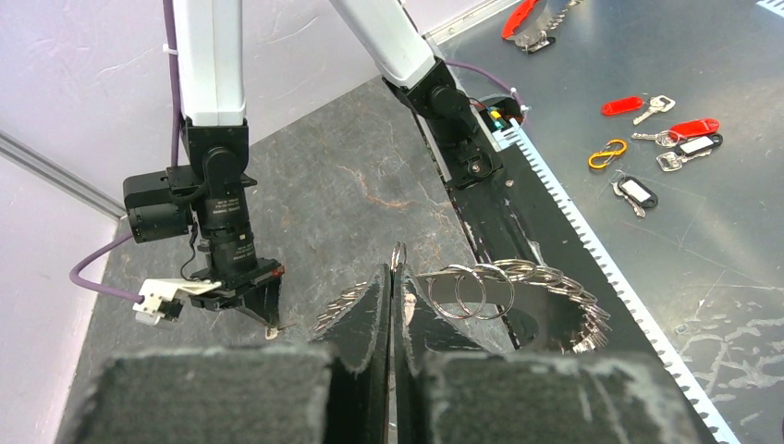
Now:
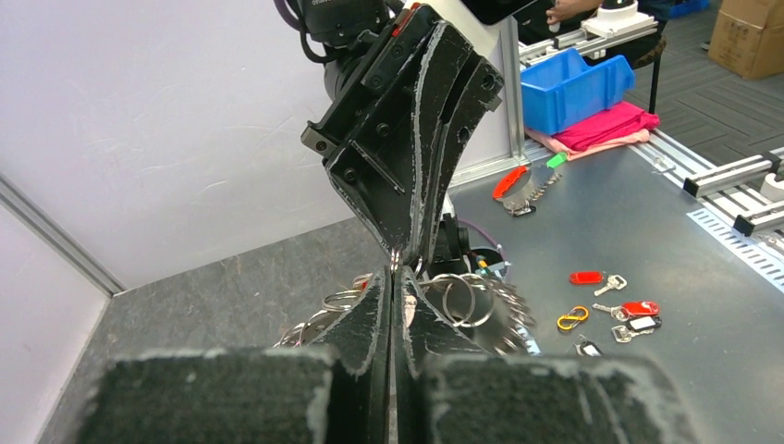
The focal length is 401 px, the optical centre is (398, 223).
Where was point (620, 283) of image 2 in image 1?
[667, 104]
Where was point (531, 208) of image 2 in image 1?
[549, 40]
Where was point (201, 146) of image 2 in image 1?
[152, 32]
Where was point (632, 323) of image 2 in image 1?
[684, 147]
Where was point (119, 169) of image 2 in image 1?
[73, 77]
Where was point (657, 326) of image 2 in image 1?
[716, 145]
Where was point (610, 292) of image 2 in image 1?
[654, 117]
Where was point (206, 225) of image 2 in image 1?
hidden
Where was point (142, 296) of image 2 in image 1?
hidden
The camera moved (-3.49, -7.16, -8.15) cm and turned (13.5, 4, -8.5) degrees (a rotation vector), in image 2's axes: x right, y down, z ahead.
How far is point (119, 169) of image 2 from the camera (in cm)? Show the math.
Same point in image 1: (73, 77)
Lens distortion: small
Without the rotation = (73, 77) rotated by (-13.5, -4, 8.5) degrees = (68, 125)
Disparity in x = 68 - 119 = -51 px
Pixels from centre = 68 - 398 = -330 px
Depth = (focal length · move right - pixels from centre · move ahead) / disparity = (401 · (-3.49) - (-330) · (-8.15)) / (-51) = (-1399.49 - 2689.5) / (-51) = -4088.99 / (-51) = 80.2 cm
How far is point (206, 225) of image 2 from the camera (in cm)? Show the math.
Same point in image 1: hidden, so can't triangulate
Depth ≈ 91.1 cm
